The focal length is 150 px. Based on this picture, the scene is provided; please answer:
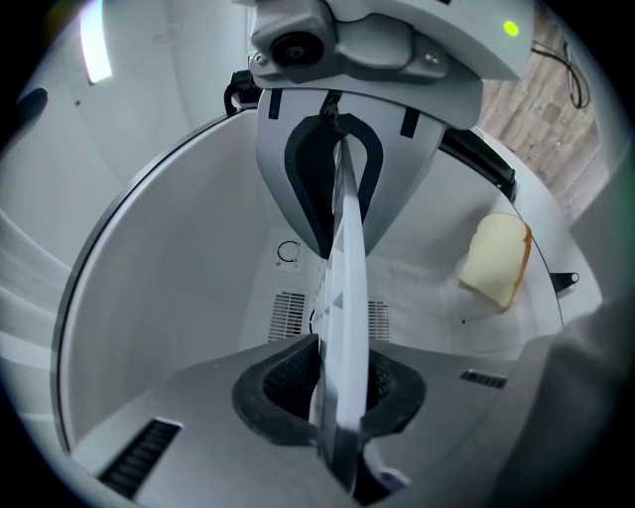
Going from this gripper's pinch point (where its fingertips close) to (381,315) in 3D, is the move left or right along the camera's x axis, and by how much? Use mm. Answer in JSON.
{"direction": "right", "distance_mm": 99}

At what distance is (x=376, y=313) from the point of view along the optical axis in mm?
237

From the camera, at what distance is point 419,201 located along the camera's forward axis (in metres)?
0.20

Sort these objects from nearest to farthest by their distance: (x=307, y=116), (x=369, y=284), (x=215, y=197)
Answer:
(x=307, y=116) → (x=215, y=197) → (x=369, y=284)

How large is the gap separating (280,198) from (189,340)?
13.3 cm

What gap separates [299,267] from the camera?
0.26 metres

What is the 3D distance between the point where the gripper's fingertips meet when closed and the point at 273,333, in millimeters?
136

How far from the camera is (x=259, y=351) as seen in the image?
7.0 cm

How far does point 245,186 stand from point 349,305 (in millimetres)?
178

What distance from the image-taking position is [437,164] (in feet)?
0.51

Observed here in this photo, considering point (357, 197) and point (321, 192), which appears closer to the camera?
point (357, 197)

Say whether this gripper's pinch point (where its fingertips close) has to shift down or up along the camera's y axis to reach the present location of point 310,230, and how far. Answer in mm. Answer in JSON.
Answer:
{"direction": "up", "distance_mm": 69}

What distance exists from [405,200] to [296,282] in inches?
8.19

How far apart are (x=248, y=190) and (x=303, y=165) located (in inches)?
5.03

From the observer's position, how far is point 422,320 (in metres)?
0.23

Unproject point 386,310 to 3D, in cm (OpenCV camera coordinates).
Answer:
(11.8, 9.6, 24.0)

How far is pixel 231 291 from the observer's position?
0.542 ft

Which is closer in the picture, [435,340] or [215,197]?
[215,197]

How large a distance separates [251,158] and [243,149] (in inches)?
0.88

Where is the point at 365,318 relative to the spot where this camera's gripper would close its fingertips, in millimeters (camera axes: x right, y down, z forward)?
(11, -27, -52)

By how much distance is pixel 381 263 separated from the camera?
282 mm

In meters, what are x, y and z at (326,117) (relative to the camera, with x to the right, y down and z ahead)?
(0.004, -0.065, 0.055)

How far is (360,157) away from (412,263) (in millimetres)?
237

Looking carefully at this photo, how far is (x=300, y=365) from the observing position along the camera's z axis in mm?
75

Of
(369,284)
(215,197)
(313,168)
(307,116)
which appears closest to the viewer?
(307,116)

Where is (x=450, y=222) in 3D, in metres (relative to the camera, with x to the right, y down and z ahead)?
(0.238, -0.059, 0.216)

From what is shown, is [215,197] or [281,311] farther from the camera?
[281,311]
